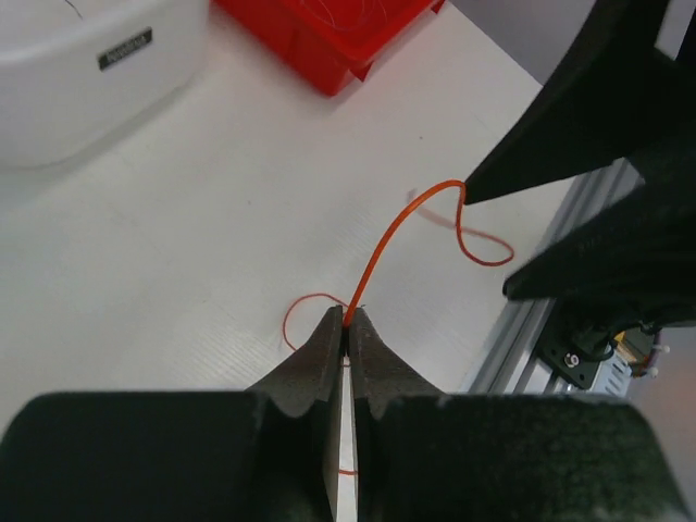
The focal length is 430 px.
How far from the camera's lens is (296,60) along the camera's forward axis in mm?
435

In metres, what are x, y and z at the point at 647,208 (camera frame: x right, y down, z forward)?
(0.096, -0.019, 0.136)

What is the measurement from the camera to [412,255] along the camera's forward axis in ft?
1.403

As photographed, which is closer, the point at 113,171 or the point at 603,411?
the point at 603,411

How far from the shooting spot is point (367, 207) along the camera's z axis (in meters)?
0.427

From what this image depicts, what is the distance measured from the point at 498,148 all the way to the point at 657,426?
44.3 cm

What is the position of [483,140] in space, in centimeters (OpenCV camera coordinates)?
(16.0, -15.3, 51.1)

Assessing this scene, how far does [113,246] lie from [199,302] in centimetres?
8.1

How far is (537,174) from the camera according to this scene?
204 millimetres

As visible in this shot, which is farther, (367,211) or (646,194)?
(367,211)

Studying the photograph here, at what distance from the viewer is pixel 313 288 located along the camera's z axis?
0.382 metres

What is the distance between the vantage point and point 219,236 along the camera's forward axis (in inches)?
14.47

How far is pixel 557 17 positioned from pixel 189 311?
0.600 m

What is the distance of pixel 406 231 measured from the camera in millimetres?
433

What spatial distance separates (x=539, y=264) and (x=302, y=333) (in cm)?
24.0

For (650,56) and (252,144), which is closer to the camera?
(650,56)

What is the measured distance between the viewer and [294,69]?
449mm
